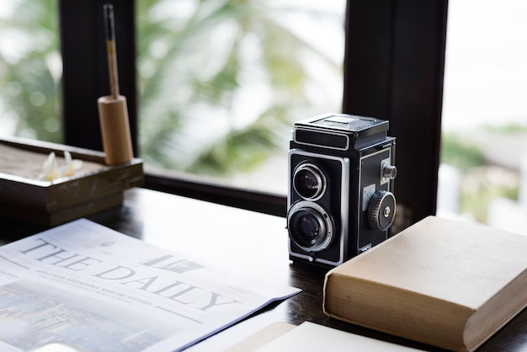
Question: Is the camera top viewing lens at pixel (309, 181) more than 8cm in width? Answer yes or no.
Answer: no

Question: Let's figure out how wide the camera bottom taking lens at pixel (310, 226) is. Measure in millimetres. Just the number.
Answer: 51

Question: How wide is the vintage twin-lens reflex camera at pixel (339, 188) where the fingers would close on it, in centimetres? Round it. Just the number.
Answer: 10

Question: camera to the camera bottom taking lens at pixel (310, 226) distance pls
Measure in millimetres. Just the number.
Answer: 1129

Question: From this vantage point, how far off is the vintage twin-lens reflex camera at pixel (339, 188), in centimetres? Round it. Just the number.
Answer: 110

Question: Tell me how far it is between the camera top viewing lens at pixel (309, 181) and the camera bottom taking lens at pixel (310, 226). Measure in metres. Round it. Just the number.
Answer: 0.05

